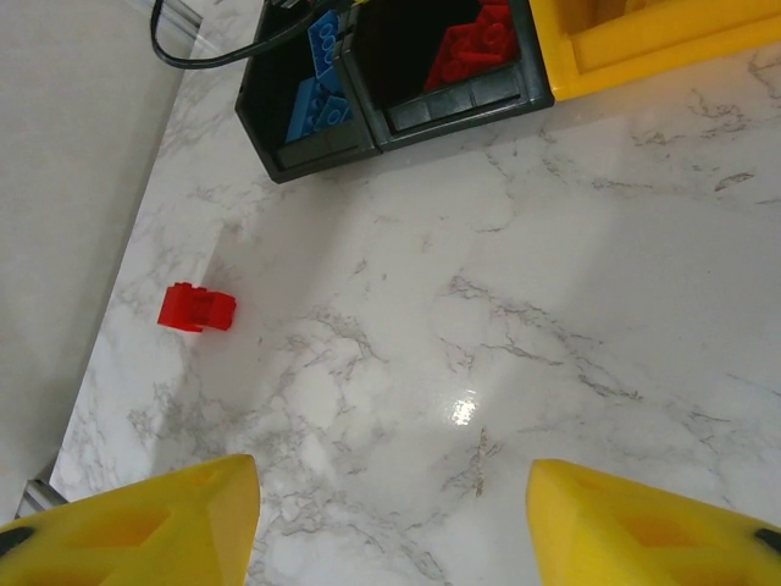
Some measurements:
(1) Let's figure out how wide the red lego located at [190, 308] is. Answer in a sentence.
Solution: Edge to edge, the red lego located at [190, 308] spans 0.043m.
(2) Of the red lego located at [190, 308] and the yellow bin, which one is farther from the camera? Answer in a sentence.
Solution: Comparing how far the yellow bin and the red lego located at [190, 308] are from the camera, the farther is the red lego.
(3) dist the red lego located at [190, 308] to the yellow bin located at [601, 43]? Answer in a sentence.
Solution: Going straight from the red lego located at [190, 308] to the yellow bin located at [601, 43] covers 0.386m.
